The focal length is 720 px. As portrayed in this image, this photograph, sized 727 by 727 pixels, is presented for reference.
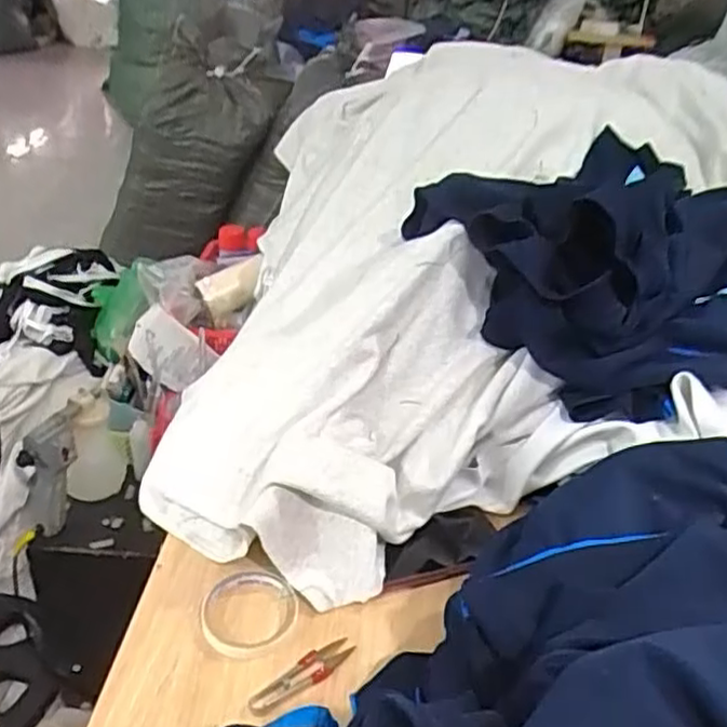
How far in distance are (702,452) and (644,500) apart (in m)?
0.114

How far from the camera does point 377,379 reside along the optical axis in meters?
0.788

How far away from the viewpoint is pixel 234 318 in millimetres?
1509

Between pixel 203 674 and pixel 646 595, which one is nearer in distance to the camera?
pixel 646 595

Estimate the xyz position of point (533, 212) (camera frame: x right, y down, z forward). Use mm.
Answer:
(184, -164, 780)

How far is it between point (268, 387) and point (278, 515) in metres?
0.199

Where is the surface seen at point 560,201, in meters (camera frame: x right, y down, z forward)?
(0.204, -0.168, 0.748)

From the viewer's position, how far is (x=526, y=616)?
19.33 inches

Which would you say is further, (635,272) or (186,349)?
(186,349)

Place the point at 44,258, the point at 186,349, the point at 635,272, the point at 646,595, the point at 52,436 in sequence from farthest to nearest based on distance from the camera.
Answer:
the point at 44,258, the point at 186,349, the point at 52,436, the point at 635,272, the point at 646,595

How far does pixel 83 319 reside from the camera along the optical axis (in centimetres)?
173.0

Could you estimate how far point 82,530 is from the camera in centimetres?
120.7

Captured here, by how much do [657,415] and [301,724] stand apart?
0.455 meters

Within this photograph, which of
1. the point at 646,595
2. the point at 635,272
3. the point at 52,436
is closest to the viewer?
the point at 646,595

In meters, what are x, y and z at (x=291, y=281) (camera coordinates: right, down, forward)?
(-0.105, -0.118, 1.034)

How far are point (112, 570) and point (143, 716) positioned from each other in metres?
0.617

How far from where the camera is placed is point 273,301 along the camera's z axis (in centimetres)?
103.6

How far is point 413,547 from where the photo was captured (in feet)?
2.472

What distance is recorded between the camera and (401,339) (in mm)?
796

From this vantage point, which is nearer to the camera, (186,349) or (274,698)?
(274,698)

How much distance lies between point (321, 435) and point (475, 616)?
0.261m

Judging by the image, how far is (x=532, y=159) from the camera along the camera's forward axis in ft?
3.301

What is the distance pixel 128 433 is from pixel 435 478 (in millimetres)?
723
